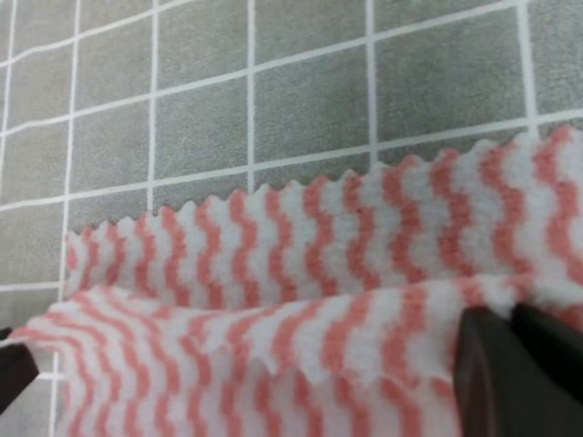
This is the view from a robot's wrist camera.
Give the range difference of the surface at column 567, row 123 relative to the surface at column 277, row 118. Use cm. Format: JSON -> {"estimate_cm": -4.5}
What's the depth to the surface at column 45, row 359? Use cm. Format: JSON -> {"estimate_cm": 23.6}
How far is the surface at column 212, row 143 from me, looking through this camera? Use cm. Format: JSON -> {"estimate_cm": 21.4}
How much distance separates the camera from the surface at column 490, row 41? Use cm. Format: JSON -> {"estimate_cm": 17.1}
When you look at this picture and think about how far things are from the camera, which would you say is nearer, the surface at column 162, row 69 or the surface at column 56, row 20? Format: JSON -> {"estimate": "surface at column 162, row 69"}
